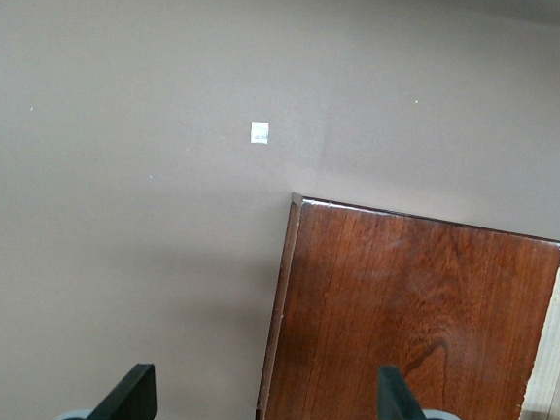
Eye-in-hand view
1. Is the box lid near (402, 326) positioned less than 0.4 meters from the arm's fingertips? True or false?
True.
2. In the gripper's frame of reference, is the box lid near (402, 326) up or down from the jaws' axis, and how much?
0.043 meters down.
